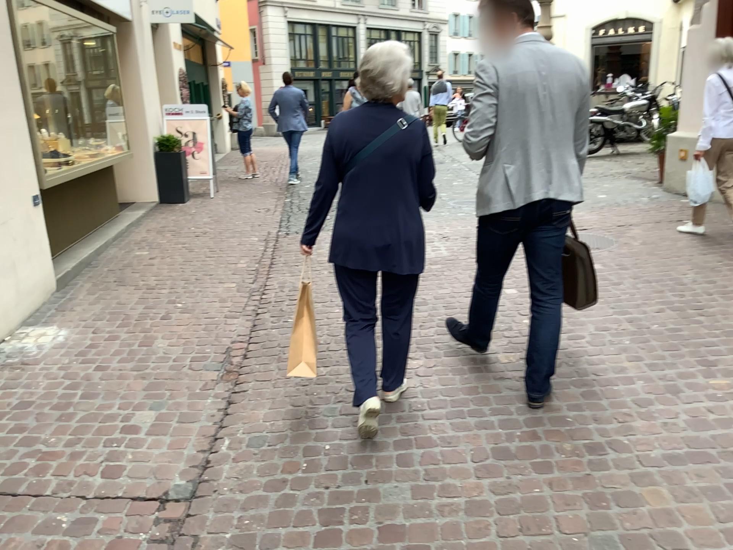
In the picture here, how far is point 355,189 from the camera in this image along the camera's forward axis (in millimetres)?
2447

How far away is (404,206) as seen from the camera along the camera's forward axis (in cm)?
242

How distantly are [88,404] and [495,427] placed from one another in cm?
197

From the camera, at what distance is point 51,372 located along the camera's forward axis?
3355 millimetres

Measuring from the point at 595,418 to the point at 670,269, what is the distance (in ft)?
7.49

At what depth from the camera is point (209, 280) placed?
4.93 m

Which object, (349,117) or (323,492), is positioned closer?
(323,492)

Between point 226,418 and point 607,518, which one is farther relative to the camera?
point 226,418

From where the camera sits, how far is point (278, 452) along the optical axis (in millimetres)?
2572

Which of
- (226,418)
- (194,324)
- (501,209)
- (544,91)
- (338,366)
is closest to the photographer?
(544,91)

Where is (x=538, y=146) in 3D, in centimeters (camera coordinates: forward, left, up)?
(247, -72, 53)

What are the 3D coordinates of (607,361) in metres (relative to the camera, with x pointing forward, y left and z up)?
(3.08, -1.25, -0.43)

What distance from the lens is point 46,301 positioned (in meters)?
4.51

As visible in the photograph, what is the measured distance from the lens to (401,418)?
2.75 meters

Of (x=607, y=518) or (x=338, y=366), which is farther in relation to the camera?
(x=338, y=366)

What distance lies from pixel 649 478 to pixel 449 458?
73 centimetres

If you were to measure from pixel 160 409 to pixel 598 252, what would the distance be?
11.8ft

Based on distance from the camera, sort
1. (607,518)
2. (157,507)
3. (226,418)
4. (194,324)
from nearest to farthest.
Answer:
(607,518), (157,507), (226,418), (194,324)

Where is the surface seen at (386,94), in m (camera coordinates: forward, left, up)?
(2.34, -0.10, 0.69)

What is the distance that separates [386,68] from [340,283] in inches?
34.6

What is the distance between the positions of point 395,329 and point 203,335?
1647 mm

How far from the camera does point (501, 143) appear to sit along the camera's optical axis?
2477mm

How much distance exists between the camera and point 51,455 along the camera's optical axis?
8.48 feet
